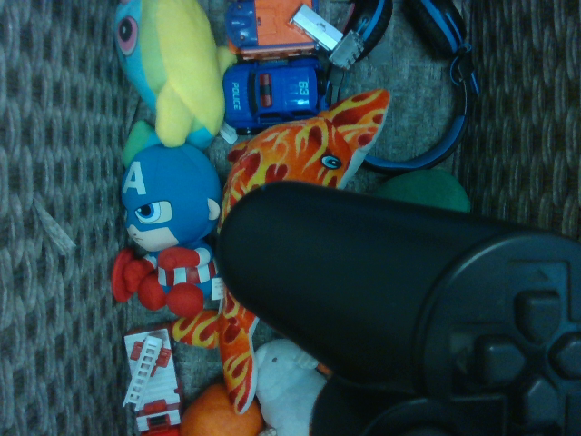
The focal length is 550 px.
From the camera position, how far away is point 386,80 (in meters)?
0.408

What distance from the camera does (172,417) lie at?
43.1cm

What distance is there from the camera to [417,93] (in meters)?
0.411

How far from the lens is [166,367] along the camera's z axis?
0.432 m

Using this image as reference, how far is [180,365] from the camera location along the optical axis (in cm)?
44.7

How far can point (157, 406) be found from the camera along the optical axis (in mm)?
432

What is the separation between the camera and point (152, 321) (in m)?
0.440
